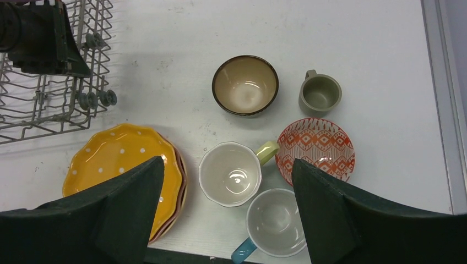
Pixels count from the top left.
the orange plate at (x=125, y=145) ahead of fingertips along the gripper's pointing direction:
0.160 m
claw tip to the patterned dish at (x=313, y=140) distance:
0.292 m
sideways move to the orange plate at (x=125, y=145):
left by 0.176 m
